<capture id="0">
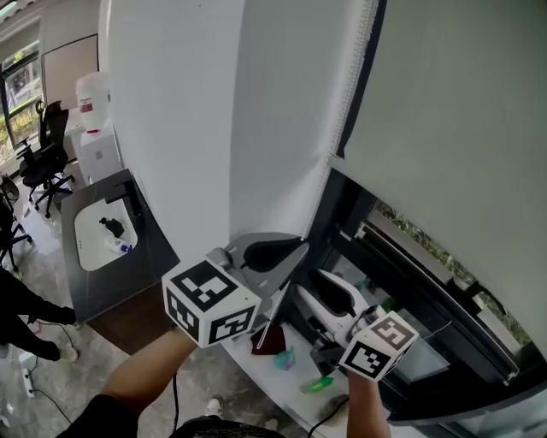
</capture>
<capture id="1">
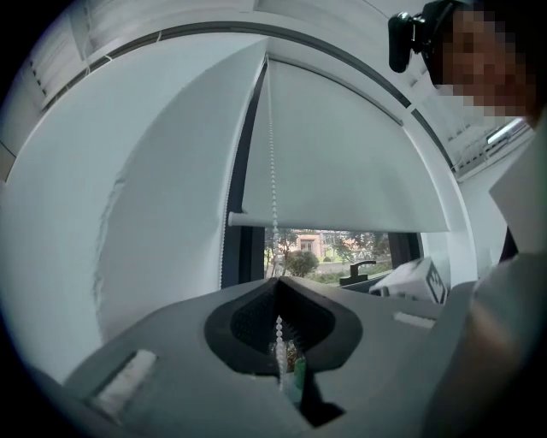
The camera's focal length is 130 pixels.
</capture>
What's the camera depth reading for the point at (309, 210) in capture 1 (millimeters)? approximately 249 millimeters
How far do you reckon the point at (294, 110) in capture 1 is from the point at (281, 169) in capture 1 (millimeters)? approximately 240 millimeters
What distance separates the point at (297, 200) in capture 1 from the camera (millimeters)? approximately 251 millimeters
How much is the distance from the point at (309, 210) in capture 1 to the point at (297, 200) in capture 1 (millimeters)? approximately 31 millimeters
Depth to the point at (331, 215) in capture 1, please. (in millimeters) approximately 254 millimeters
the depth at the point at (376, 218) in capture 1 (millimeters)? approximately 274 millimeters
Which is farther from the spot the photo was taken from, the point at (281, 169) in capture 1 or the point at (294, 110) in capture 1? the point at (294, 110) in capture 1
